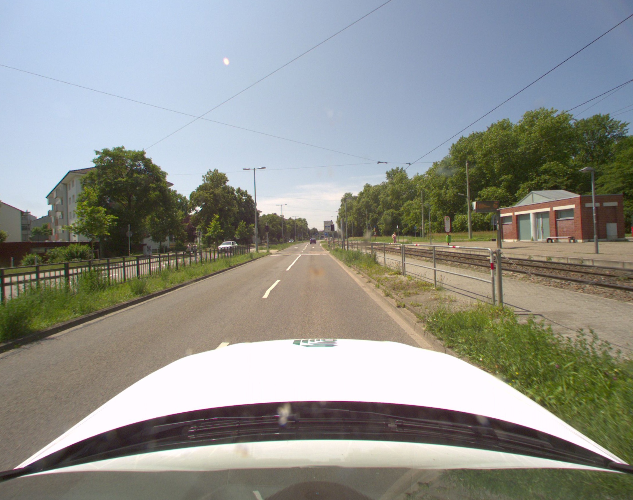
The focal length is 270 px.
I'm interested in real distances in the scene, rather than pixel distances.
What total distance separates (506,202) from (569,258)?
49425 mm

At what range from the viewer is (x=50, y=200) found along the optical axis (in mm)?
56145

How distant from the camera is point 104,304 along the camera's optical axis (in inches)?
237

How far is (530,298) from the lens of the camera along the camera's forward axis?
4986mm

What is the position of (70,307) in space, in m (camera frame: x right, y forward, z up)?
(-5.12, 5.61, -1.17)

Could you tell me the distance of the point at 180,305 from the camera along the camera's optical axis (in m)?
6.23

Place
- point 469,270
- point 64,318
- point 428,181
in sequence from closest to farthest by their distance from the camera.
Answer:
point 64,318
point 469,270
point 428,181

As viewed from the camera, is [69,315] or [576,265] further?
[576,265]

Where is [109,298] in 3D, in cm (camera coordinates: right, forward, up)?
(-482, 630, -111)

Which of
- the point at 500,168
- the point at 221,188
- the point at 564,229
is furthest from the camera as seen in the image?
the point at 221,188

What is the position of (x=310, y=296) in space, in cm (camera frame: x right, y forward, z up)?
(-16, 707, -117)

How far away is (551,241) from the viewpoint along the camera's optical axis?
22.0 metres

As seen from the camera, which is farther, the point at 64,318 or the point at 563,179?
the point at 563,179

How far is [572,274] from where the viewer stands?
29.1 ft

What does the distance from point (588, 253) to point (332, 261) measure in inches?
479

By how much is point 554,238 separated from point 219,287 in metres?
25.5

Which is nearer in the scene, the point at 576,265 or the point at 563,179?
the point at 576,265

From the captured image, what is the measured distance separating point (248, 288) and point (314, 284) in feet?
6.88

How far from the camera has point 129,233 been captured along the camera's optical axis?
26.1 meters

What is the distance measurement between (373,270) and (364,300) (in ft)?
11.0

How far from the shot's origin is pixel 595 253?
40.9ft

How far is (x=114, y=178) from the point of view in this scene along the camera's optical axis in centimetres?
3098

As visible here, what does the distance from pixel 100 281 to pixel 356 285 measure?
24.4 ft
